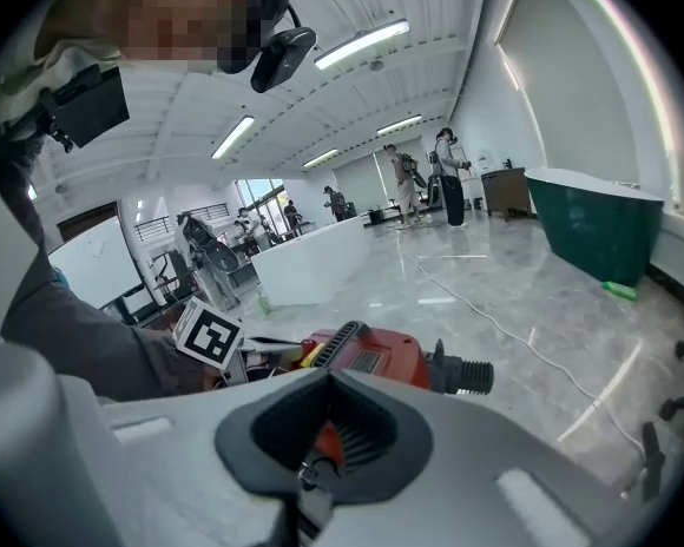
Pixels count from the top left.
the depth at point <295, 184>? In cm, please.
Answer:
531.4 centimeters
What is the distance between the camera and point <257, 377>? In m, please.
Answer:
0.249 meters
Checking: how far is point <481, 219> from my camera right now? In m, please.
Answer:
2.597 meters
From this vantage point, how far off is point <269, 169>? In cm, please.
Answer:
465.3 centimeters
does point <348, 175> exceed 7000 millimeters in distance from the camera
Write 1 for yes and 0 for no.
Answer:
0
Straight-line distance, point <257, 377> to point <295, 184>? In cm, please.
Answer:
608.4 centimeters
